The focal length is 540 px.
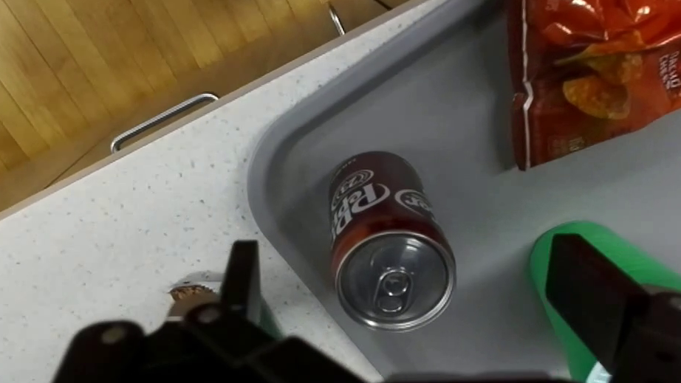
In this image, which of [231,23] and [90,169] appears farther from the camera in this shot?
[231,23]

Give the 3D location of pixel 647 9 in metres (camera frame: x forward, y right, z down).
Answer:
(0.245, 0.132, -0.079)

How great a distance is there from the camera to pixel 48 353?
1.249 feet

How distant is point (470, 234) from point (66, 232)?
26.3 cm

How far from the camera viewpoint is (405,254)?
0.240 metres

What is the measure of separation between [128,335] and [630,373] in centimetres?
8.8

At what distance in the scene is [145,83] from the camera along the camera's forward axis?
3.813 feet

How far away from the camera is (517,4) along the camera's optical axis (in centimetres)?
25.4

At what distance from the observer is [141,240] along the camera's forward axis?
348mm

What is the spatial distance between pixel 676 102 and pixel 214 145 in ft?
0.814

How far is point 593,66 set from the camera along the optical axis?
25.7 cm

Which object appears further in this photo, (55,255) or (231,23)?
(231,23)

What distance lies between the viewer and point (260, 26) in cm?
113.2

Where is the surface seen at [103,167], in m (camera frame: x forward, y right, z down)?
(0.328, -0.149, -0.015)

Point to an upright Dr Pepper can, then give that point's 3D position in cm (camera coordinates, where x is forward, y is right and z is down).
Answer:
(394,241), at (23.8, 2.3, 2.2)

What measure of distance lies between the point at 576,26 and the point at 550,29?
1.1 centimetres

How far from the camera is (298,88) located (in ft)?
1.028

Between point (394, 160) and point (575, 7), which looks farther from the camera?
point (394, 160)

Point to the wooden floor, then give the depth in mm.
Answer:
[55,18], 1099 mm
